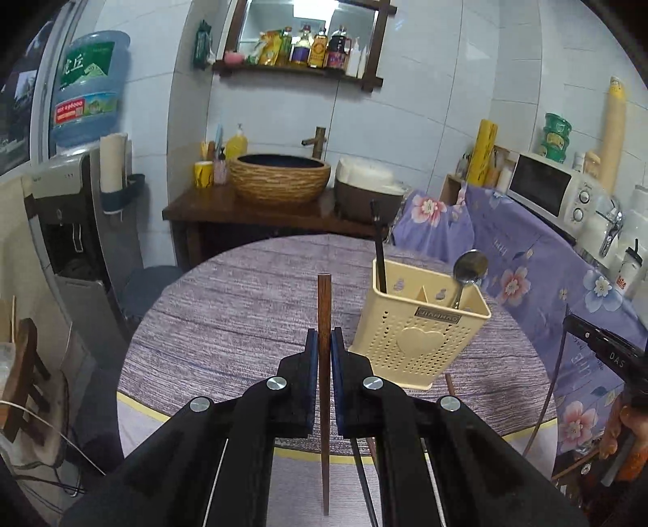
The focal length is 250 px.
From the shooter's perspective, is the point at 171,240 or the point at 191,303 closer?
the point at 191,303

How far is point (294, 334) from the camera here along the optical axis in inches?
14.66

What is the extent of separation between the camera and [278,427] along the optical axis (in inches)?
2.56

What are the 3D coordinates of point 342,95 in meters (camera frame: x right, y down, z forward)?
(0.084, -0.822, 0.944)

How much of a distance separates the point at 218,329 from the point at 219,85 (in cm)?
111.6

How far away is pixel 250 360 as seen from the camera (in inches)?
12.53

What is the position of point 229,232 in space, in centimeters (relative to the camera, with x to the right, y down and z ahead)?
(-42.7, -17.9, 104.2)

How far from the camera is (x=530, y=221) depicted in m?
0.686

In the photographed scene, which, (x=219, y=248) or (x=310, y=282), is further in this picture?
(x=219, y=248)

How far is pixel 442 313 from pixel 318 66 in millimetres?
1084

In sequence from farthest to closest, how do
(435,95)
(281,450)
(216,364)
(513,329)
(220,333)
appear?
(435,95)
(513,329)
(220,333)
(216,364)
(281,450)

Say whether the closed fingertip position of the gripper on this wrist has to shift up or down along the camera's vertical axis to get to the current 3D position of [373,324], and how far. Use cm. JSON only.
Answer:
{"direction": "down", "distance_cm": 2.1}

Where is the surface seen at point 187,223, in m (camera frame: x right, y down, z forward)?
(-0.475, -0.170, 0.754)

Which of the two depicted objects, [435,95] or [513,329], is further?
[435,95]

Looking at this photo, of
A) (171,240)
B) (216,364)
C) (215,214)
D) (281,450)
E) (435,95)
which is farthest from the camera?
(435,95)

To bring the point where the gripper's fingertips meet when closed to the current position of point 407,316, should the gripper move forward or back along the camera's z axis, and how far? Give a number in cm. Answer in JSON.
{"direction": "forward", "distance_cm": 11.3}

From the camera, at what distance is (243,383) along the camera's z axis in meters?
0.285

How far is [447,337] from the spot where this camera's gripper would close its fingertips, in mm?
189

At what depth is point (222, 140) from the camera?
0.989m

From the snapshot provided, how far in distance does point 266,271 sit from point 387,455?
46.9cm

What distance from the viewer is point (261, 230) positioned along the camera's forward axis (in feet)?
3.554

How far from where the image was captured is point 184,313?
0.360 metres

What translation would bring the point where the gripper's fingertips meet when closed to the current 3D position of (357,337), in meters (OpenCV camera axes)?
(0.040, 0.046, 0.170)

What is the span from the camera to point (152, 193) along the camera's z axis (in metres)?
0.710

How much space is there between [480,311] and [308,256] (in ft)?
1.308

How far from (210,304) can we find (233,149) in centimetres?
85.6

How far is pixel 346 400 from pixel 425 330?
203 millimetres
